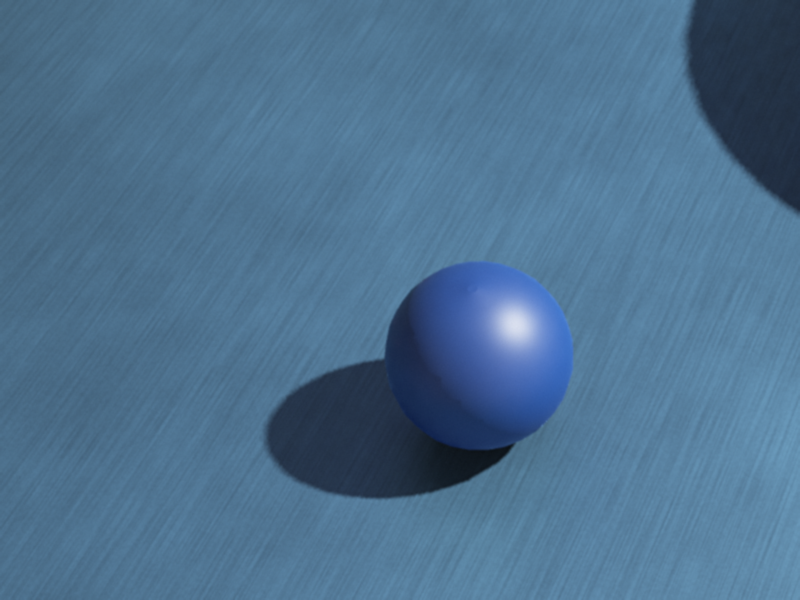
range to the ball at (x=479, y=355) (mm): 397
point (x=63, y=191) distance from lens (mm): 497
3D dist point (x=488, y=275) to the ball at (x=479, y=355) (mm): 19
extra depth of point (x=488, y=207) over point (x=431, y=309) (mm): 76
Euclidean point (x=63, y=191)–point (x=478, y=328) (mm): 145
